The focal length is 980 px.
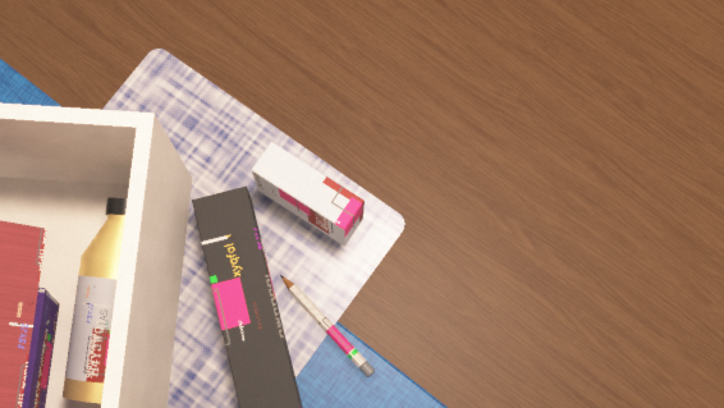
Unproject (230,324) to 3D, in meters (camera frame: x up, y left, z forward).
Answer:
(-0.094, 0.103, 0.763)

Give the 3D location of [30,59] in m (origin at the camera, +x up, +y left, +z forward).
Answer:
(0.229, 0.525, 1.529)

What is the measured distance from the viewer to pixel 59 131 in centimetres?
68.2

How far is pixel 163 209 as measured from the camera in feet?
2.346

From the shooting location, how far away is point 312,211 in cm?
76.4

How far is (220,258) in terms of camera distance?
2.543ft

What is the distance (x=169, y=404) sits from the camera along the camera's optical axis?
2.572 feet

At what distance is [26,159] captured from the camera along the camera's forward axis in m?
0.762

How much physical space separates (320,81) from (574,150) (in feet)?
1.337

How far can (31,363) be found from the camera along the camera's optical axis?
2.294 feet

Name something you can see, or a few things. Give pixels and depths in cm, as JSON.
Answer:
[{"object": "pencil", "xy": [329, 328], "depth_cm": 79.2}, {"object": "box", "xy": [308, 193], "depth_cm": 75.9}]

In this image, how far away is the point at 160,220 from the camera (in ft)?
2.325
